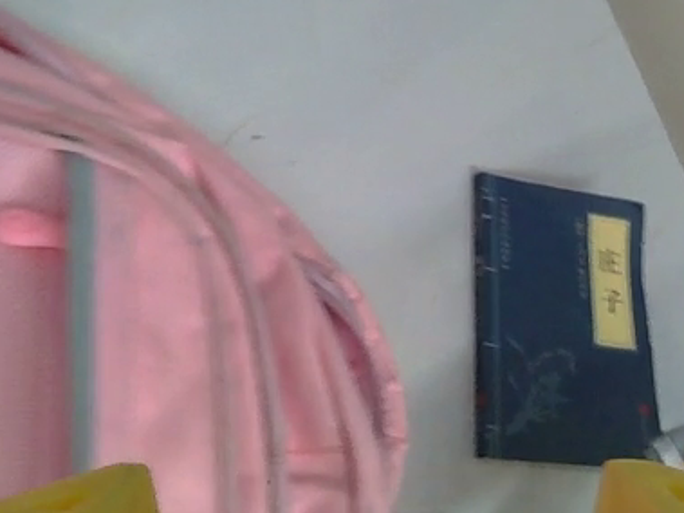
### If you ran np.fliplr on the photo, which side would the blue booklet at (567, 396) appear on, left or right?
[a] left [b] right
a

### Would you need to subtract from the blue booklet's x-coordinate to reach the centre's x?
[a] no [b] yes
b

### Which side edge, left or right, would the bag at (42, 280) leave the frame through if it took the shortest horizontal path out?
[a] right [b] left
b

